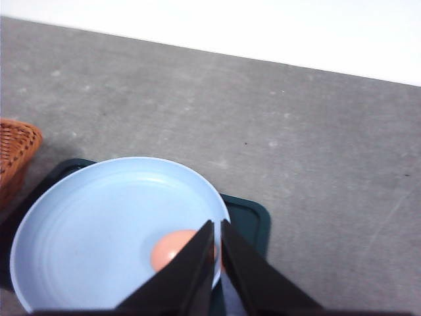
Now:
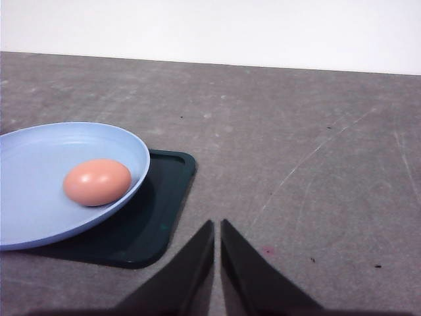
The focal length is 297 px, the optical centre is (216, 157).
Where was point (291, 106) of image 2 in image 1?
[363, 137]
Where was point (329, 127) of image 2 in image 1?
[407, 174]
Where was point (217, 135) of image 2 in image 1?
[286, 175]
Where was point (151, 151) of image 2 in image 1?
[224, 198]
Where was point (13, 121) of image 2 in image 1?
[74, 135]
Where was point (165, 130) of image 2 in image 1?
[231, 162]
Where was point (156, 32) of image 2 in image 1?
[214, 22]
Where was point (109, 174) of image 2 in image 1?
hidden
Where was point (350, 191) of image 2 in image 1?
out of view
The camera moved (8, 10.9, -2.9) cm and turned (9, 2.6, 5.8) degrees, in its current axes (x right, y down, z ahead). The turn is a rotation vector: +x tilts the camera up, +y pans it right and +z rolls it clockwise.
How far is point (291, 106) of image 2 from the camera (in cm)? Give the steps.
Match in image 1: (363, 137)
Lens distortion: small
Corrected for the turn = (363, 137) rotated by (-9, -2.6, -5.8) degrees = (346, 170)
Disparity in y = 170 - 106 = 64 px
Pixels from centre = 170 - 157 = 13 px
Depth = (focal length * move down - pixels from centre * move ahead) / disparity = (297 * 10.9 - 13 * (-2.9)) / 64 = (3237.3 - (-37.7)) / 64 = 3275 / 64 = 51.2 cm
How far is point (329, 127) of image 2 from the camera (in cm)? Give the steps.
Match in image 1: (407, 174)
Lens distortion: small
Corrected for the turn = (407, 174) rotated by (-9, -2.6, -5.8) degrees = (394, 202)
Disparity in y = 202 - 127 = 75 px
Pixels from centre = 202 - 157 = 45 px
Depth = (focal length * move down - pixels from centre * move ahead) / disparity = (297 * 10.9 - 45 * (-2.9)) / 75 = (3237.3 - (-130.5)) / 75 = 3367.8 / 75 = 44.9 cm
